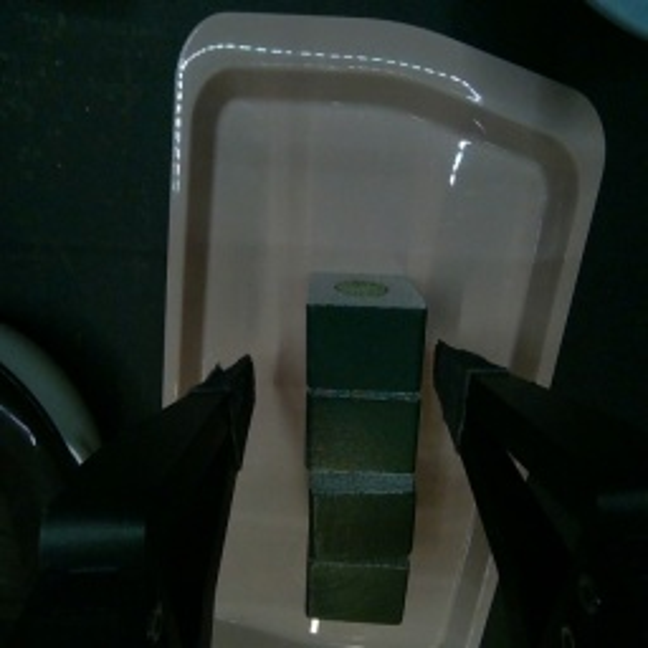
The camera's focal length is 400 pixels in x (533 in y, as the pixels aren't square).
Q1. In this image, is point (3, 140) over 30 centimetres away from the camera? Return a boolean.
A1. False

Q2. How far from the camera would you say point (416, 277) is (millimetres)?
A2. 150

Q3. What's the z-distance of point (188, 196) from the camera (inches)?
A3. 5.7

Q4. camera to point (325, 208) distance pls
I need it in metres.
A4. 0.147

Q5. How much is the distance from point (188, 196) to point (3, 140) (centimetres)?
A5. 7.4

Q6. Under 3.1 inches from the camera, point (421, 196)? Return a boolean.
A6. False

